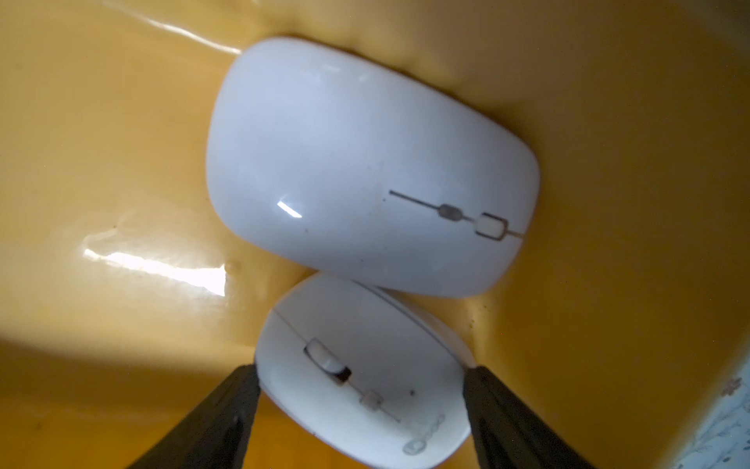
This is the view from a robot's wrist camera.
(1) how much to move the arm left or right and up or down so it lines up with the white mouse at pixel (363, 176)
Give it in inches. Round it.
Solution: 0in left and 3in up
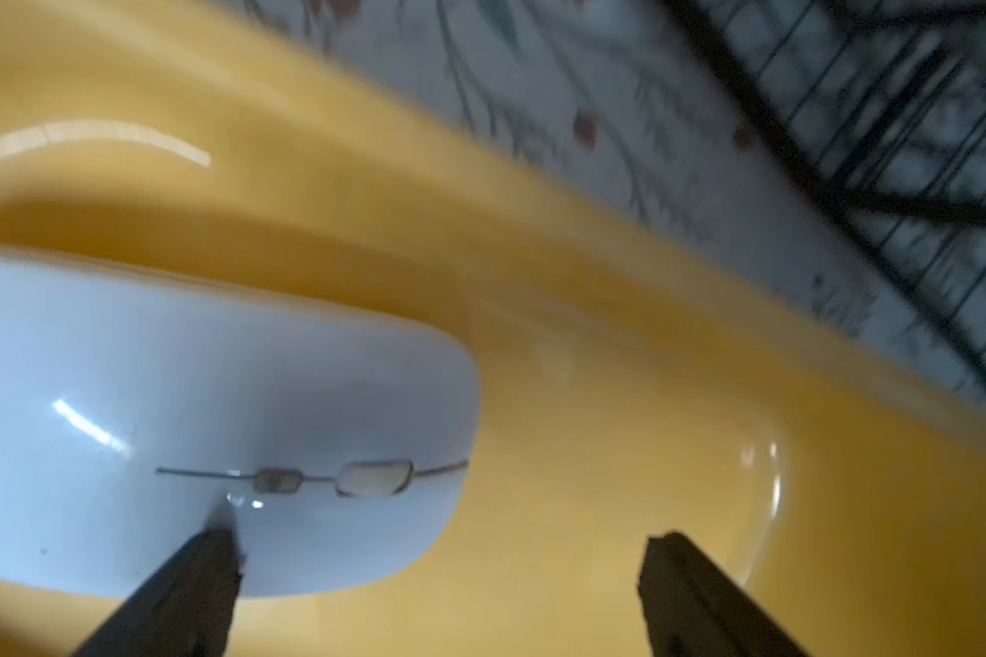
(2) how much to move the arm left or right and up or down so it lines up with the white mouse at pixel (79, 399)
Give it in inches. Round it.
Solution: 2in left and 1in up
